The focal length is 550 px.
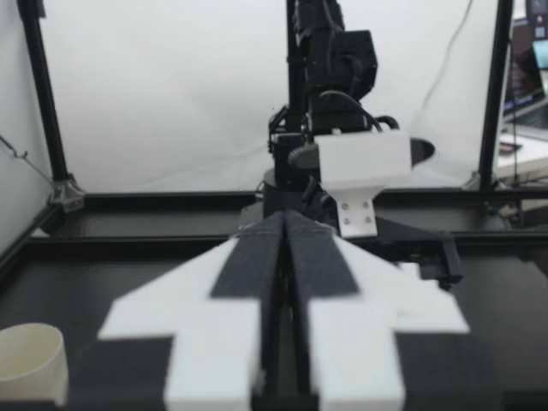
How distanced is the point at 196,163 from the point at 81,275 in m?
0.301

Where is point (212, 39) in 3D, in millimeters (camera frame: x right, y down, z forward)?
(-123, -256, 857)

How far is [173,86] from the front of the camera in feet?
2.861

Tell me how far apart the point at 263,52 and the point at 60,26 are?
1.004 ft

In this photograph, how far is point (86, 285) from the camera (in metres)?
0.674

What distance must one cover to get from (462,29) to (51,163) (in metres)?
0.656

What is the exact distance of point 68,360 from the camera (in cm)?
55.1

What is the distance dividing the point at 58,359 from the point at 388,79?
64.5cm

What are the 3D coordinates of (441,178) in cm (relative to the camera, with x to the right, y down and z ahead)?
(25.4, -4.1, 92.8)

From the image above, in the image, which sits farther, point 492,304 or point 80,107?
point 80,107

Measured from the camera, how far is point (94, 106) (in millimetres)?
860

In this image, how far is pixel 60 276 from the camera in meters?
0.692

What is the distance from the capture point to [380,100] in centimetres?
90.0

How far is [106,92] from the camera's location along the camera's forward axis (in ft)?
2.810

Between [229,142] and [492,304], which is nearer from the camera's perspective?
[492,304]

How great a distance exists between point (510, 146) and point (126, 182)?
0.744 m

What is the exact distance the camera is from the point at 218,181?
3.111ft

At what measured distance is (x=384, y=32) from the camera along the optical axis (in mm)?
856

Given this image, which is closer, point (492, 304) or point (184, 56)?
point (492, 304)

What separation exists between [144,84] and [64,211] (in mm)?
231

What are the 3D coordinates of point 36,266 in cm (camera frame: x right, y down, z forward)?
(-33.4, 8.4, 71.5)
